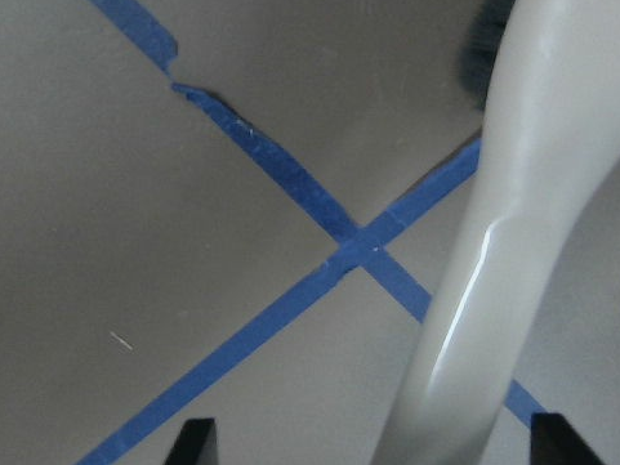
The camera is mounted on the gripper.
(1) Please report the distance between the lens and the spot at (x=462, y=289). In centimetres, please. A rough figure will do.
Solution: 13 centimetres
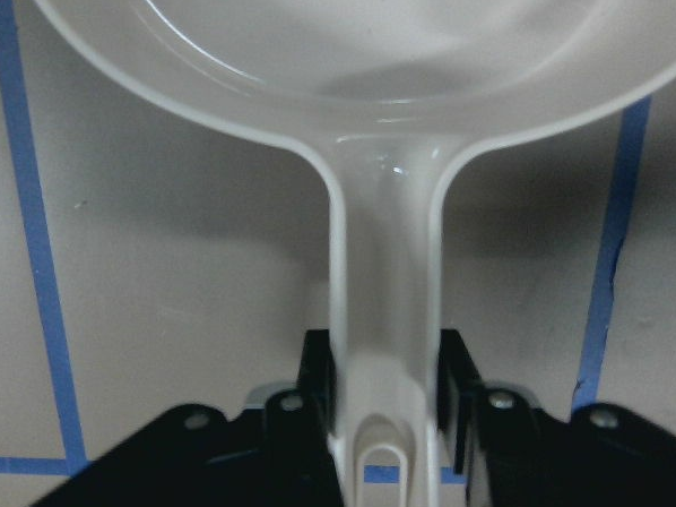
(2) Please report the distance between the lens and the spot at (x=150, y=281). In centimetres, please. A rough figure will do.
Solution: 22 centimetres
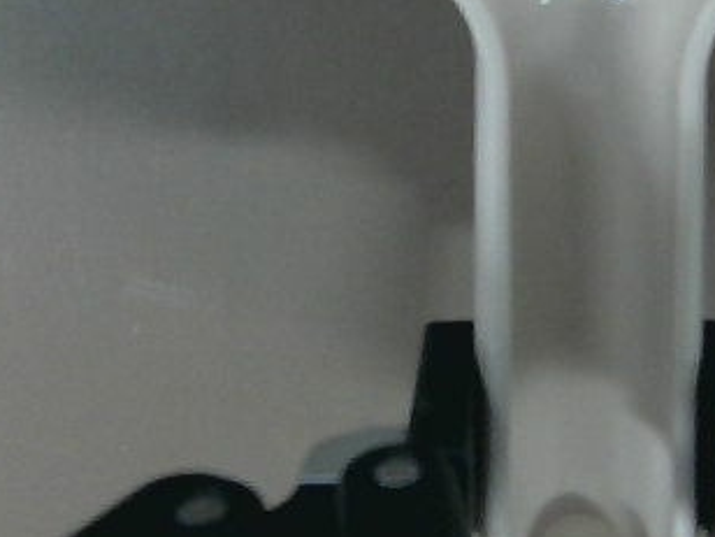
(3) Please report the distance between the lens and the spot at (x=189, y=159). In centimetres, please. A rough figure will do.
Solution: 22 centimetres
